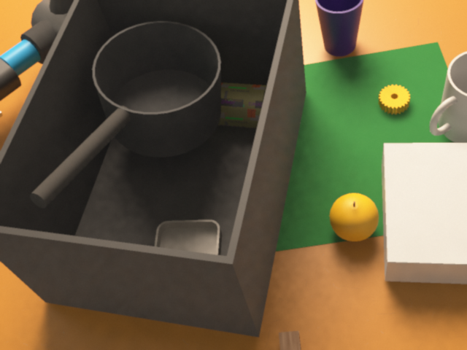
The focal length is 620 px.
Depth-wise, of the gear at (394, 99) and the point at (436, 171), the nearer is the point at (436, 171).
Between the cup at (339, 25) and the gear at (394, 99), the distance is 14 cm.
Measured from the camera, the mug at (453, 103) is 82 cm away.
In this image, the depth of the point at (169, 13) is roughly 88 cm.
The camera sees the cup at (339, 25) at a depth of 94 cm.
A string stretched from the point at (182, 117) to the mug at (453, 103) would measure 36 cm.
